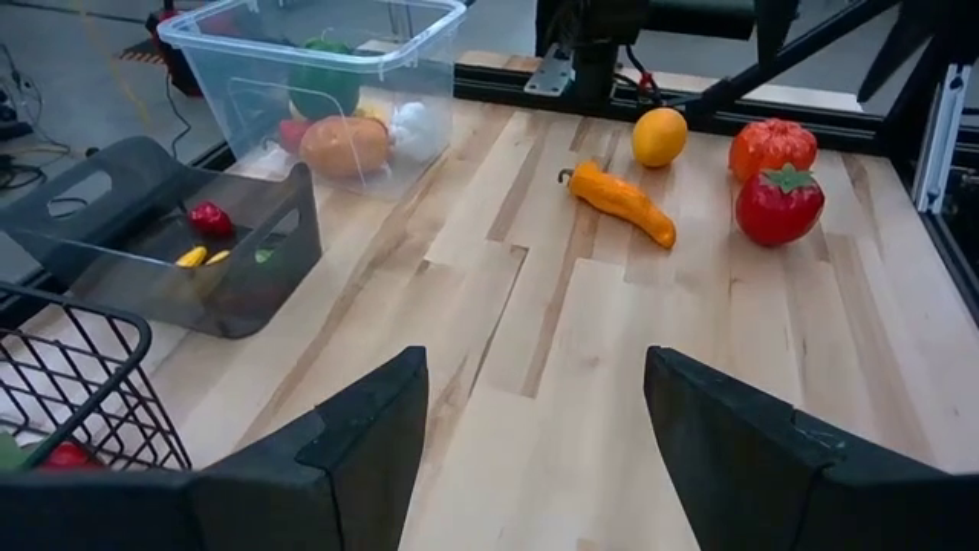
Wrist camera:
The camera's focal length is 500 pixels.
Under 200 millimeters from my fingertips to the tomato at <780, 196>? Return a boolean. False
